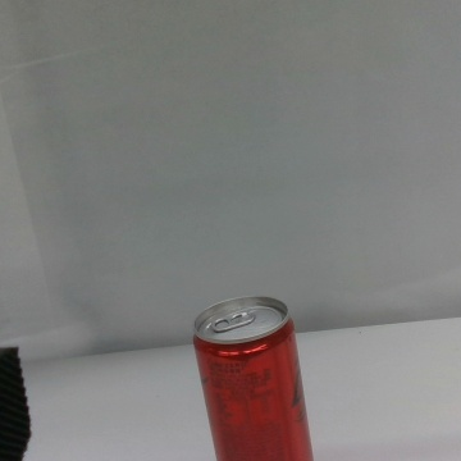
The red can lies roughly 6.9 inches from the fingertips.
